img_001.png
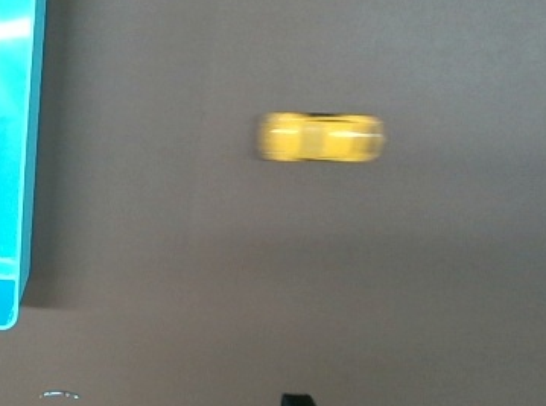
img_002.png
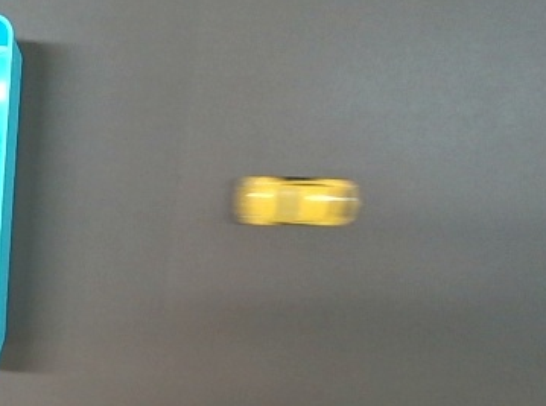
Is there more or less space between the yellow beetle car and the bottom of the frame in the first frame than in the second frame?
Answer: More
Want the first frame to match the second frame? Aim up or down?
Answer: Up
